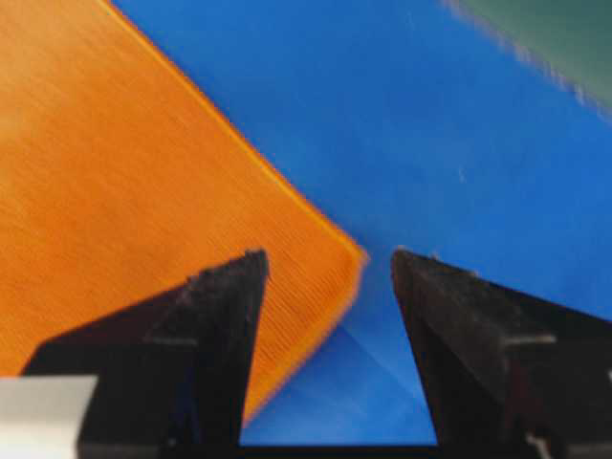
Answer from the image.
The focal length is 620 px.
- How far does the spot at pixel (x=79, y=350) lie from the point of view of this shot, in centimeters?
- About 8.6 centimeters from the camera.
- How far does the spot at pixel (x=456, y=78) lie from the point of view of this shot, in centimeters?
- About 30.3 centimeters from the camera.
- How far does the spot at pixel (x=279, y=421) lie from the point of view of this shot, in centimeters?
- About 25.0 centimeters from the camera.
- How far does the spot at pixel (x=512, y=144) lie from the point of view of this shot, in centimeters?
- About 28.9 centimeters from the camera.
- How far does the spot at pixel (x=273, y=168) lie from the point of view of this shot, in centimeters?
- About 28.8 centimeters from the camera.
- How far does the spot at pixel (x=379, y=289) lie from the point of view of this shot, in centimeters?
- About 26.7 centimeters from the camera.
